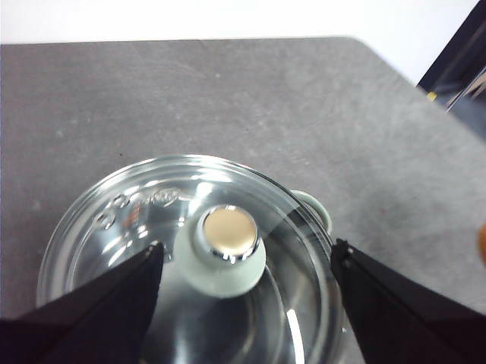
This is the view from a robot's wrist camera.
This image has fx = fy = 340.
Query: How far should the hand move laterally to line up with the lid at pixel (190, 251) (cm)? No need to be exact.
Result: left 4
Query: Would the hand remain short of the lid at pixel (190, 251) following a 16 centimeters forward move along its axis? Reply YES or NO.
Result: NO
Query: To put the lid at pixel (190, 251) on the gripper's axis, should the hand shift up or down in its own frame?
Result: down
